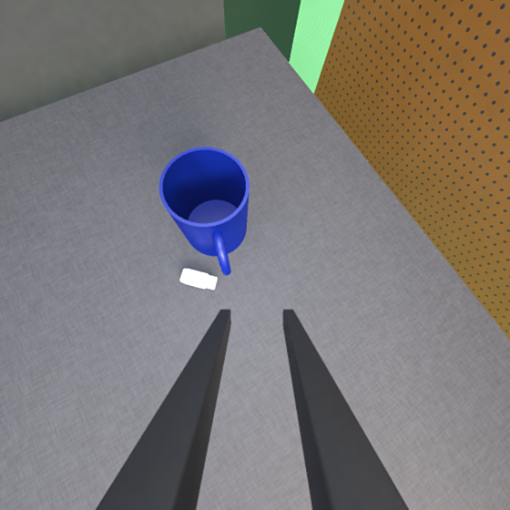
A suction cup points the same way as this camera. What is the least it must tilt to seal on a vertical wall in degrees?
About 75 degrees

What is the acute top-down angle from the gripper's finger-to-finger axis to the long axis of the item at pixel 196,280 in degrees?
About 15 degrees

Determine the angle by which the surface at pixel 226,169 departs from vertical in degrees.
About 0 degrees

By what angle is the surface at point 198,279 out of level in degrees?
About 0 degrees

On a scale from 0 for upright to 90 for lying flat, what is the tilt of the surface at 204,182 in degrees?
About 0 degrees

